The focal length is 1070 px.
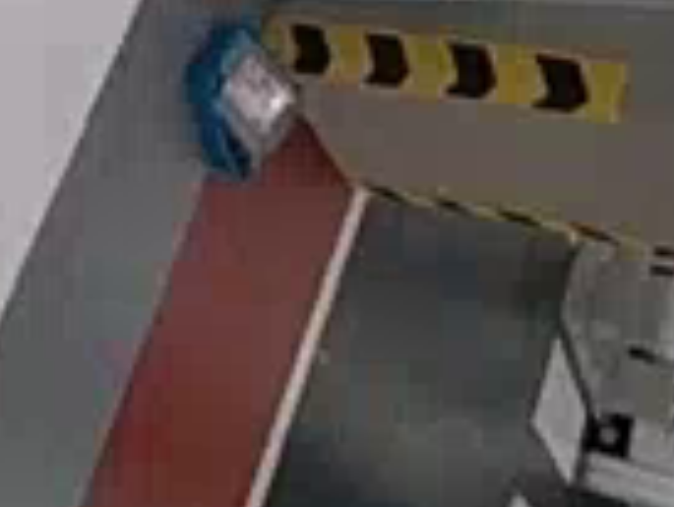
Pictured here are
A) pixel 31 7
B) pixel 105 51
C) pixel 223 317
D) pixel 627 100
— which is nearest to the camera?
pixel 31 7

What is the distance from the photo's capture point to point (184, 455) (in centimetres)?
263.6

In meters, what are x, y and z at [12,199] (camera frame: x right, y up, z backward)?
(-0.167, 0.027, -0.532)

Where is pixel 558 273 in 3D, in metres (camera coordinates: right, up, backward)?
(1.221, -0.096, -6.410)

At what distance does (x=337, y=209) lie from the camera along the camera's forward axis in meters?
3.194

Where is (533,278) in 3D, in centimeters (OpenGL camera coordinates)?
(98.1, -11.3, -579.4)

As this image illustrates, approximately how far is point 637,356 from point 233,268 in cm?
621.5

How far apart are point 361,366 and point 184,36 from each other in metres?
1.760

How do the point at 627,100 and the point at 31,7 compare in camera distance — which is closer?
the point at 31,7

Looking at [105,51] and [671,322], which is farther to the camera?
[671,322]

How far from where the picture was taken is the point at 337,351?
343.4 centimetres

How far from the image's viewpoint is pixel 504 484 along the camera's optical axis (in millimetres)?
6185

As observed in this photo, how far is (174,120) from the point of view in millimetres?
2238

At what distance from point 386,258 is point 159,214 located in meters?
1.502

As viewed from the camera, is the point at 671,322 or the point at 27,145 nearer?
the point at 27,145

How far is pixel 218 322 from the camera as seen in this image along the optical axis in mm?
2648

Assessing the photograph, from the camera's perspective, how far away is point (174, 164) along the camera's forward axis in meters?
2.280

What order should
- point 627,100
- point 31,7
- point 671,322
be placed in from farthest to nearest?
point 671,322 > point 627,100 > point 31,7

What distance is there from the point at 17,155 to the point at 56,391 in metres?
1.638

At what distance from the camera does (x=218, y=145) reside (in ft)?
7.505

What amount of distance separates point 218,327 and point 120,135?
733 millimetres

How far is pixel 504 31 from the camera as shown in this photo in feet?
7.521

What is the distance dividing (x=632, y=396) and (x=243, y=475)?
19.607ft
